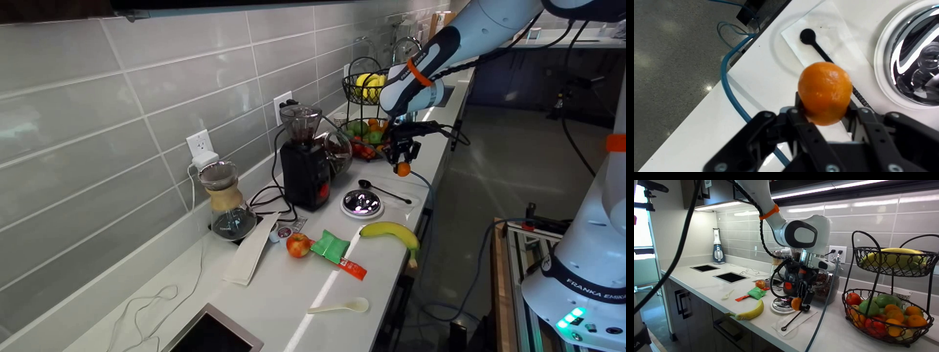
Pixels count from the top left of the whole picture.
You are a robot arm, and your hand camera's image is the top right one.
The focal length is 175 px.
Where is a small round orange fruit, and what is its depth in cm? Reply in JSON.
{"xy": [825, 93], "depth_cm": 13.7}
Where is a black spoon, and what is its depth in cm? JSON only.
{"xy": [808, 36], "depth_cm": 24.1}
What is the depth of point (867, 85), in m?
0.26
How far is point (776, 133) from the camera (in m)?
0.12
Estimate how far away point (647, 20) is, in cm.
100.5
